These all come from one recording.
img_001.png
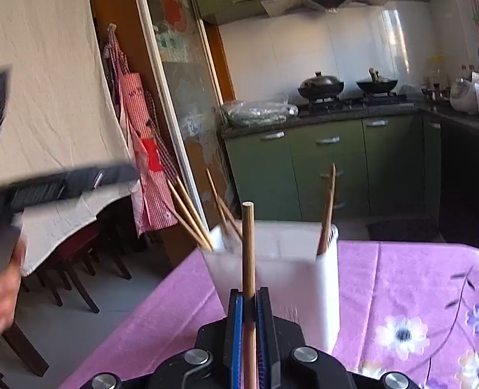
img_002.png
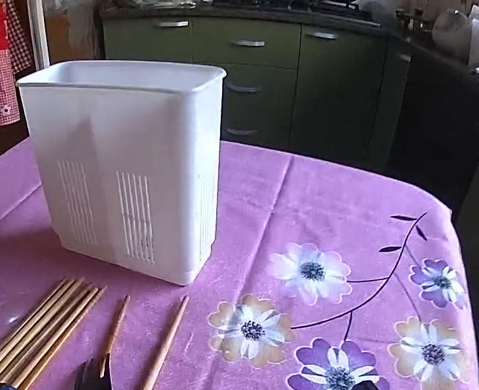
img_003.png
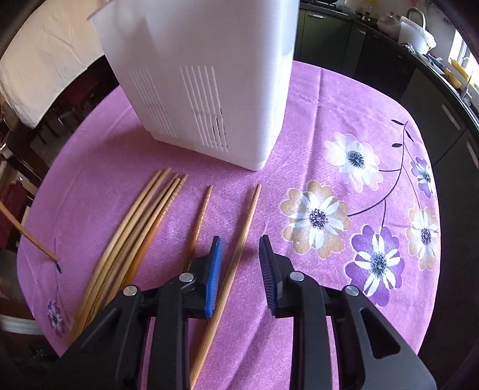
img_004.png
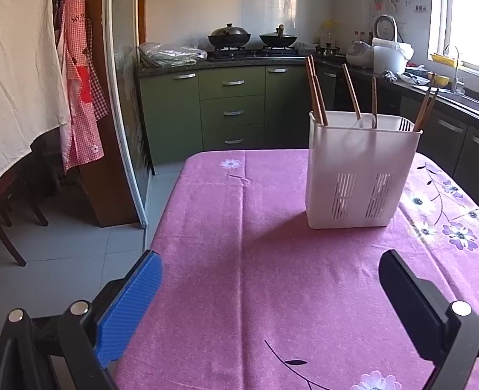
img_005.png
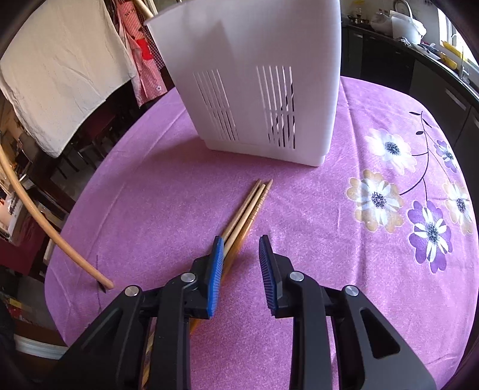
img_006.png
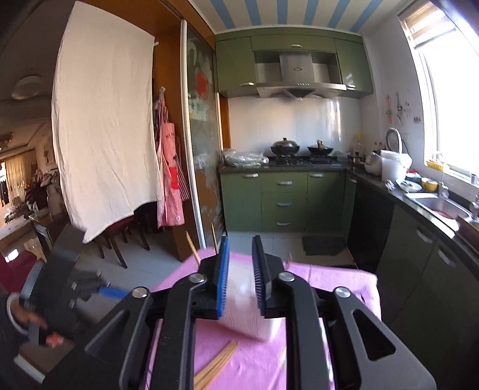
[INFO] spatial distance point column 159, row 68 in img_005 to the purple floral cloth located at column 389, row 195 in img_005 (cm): 127.4
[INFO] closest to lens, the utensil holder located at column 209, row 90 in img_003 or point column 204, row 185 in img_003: utensil holder located at column 209, row 90 in img_003
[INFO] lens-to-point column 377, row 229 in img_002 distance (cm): 39.5
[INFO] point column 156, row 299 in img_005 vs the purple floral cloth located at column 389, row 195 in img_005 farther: purple floral cloth located at column 389, row 195 in img_005
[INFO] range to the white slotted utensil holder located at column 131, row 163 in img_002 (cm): 25.3
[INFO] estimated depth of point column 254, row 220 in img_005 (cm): 14.7
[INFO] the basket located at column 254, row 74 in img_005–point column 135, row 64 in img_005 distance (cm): 118.1
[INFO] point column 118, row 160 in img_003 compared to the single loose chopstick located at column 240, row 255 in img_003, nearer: single loose chopstick located at column 240, row 255 in img_003
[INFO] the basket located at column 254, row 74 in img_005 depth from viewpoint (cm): 10.5
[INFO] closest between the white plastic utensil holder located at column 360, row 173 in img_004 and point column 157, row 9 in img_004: white plastic utensil holder located at column 360, row 173 in img_004
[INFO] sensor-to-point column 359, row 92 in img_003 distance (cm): 21.9
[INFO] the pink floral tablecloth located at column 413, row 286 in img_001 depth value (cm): 36.7
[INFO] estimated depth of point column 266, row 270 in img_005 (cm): 8.9
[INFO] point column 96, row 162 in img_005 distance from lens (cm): 167.2
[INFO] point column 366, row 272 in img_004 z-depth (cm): 29.1
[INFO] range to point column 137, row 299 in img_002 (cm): 28.7
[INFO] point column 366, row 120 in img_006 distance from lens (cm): 167.9
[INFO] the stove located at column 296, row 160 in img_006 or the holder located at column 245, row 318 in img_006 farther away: stove
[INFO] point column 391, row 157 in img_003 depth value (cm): 16.2
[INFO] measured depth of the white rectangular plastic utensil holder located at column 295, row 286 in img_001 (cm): 26.5
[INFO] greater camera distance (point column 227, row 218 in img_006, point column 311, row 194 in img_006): point column 227, row 218 in img_006
